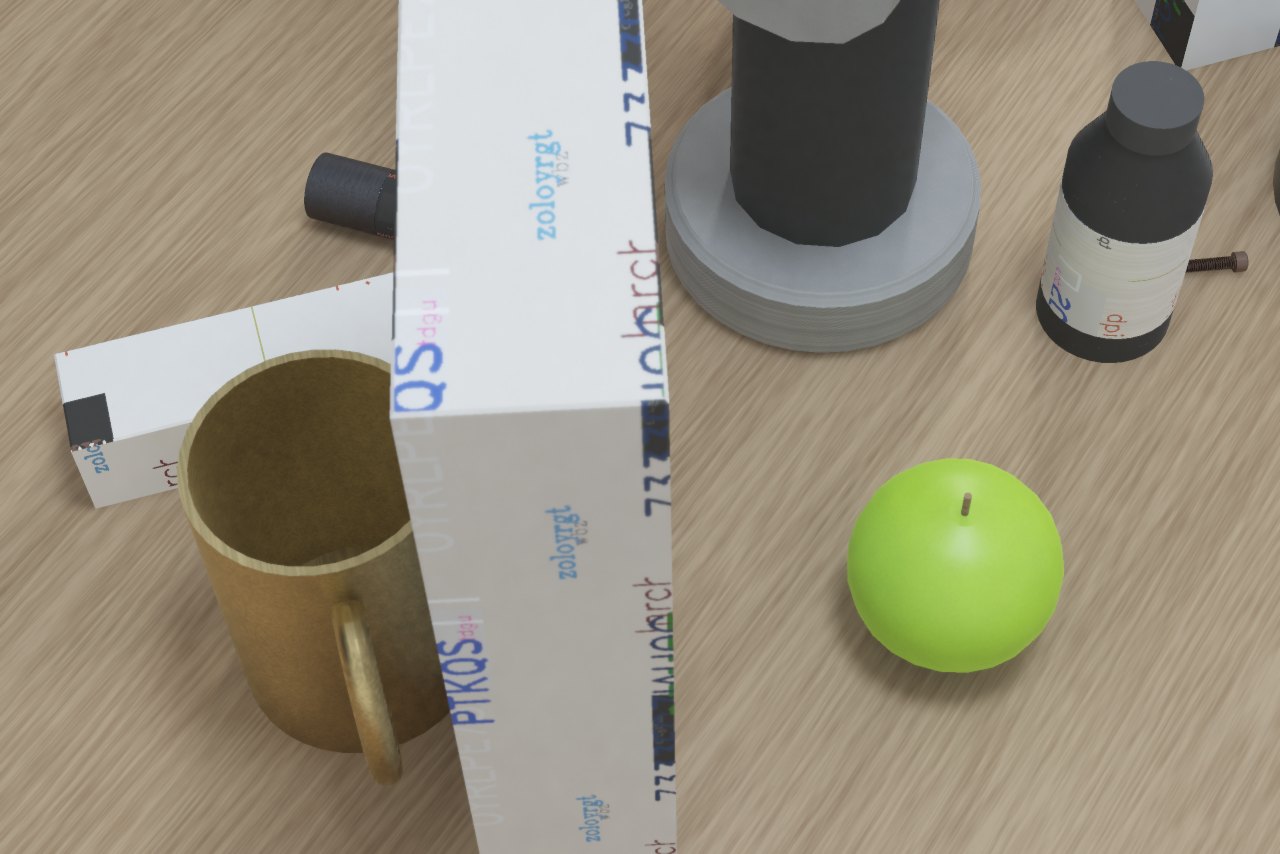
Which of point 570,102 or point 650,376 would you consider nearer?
point 650,376

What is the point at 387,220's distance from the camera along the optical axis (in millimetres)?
812

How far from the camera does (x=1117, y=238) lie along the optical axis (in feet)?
2.407

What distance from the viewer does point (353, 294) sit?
0.768 metres

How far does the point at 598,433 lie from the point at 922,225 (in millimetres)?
380

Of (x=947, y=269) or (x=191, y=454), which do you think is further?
(x=947, y=269)

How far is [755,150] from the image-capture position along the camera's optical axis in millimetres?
756

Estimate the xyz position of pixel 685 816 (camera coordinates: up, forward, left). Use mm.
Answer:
(-125, 694, -15)

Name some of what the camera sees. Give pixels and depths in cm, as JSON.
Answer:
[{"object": "bottle", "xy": [1126, 217], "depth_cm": 72.5}, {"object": "mug", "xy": [310, 503], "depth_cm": 72.0}]

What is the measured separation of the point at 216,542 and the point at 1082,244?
31.6 cm

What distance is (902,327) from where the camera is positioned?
79.0 cm

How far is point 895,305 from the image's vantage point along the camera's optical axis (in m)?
0.776

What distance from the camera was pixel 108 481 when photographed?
0.753m

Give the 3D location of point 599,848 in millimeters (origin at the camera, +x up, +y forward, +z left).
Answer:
(-116, 596, 11)

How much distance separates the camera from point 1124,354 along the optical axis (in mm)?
787

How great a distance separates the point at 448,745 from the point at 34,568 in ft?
0.534

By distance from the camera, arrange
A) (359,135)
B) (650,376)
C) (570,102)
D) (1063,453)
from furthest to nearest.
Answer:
(359,135), (1063,453), (570,102), (650,376)

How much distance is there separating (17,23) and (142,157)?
9.7 cm
